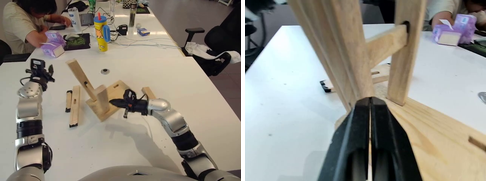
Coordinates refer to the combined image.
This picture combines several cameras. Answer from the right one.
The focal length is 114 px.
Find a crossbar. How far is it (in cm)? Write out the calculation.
Pixel: (386, 39)
Edge pixels: (382, 33), (391, 54)
Apparent size = √((391 - 382)² + (54 - 33)²) = 23 px
True size ≈ 2.7 cm
Distance = focal length · true size / apparent size = 114 · 2.7 / 23 = 13.4 cm
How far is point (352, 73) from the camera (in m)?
0.103
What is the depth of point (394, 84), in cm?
21.4
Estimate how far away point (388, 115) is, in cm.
7.1
